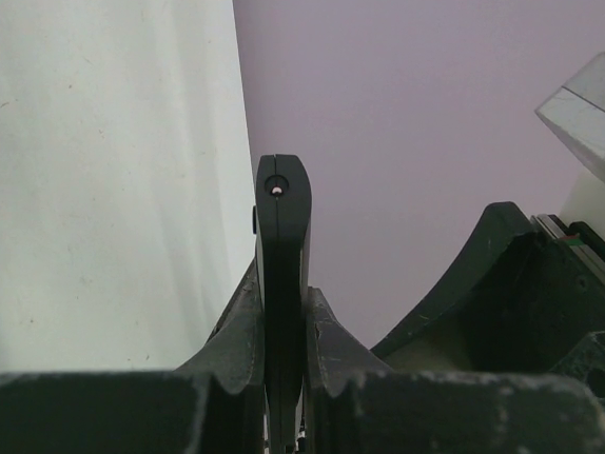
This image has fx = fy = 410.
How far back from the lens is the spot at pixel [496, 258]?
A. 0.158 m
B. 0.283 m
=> A
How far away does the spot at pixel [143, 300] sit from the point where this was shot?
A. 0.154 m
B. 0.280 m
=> B
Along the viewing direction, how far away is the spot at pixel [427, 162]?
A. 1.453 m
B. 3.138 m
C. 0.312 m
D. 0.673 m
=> D
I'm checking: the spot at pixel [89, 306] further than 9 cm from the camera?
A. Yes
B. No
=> A
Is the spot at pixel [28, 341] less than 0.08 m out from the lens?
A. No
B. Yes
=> A
